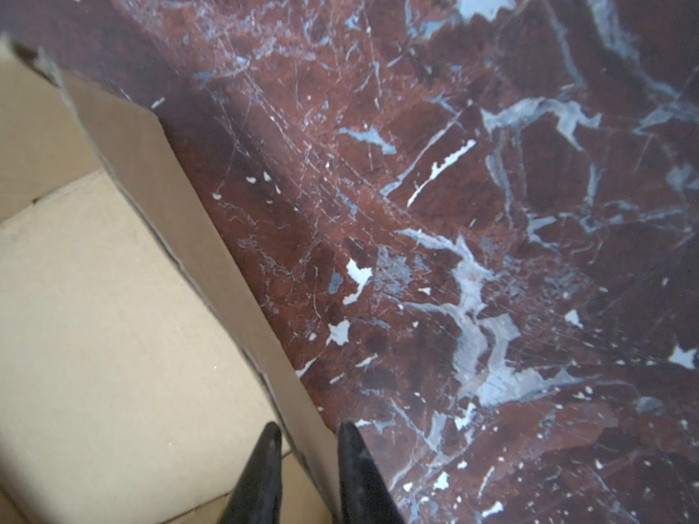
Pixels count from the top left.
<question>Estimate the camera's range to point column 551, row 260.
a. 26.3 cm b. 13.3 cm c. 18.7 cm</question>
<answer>b</answer>
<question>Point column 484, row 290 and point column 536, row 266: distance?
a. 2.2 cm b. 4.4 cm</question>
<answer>a</answer>
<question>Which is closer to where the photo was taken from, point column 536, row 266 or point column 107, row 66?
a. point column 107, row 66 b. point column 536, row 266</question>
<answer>a</answer>
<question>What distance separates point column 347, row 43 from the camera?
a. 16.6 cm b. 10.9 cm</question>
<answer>b</answer>
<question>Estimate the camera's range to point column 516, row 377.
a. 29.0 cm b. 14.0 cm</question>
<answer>b</answer>
